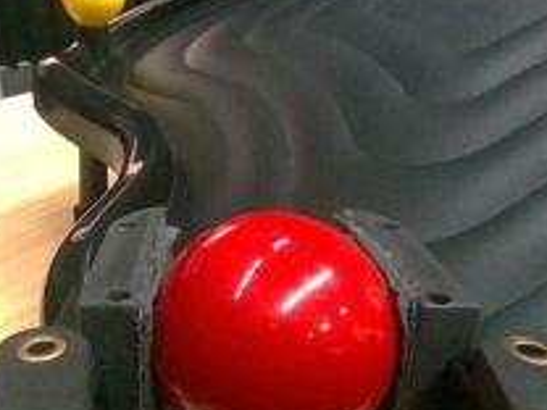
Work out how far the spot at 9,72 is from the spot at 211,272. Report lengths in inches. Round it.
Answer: About 96in.
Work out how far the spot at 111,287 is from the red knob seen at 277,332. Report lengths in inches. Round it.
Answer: About 1in.
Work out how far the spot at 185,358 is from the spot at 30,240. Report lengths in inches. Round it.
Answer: About 11in.
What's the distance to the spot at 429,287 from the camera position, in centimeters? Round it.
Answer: About 8cm.
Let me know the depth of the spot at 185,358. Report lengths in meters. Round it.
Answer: About 0.07m.
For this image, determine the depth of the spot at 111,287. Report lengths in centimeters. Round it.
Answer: About 8cm.
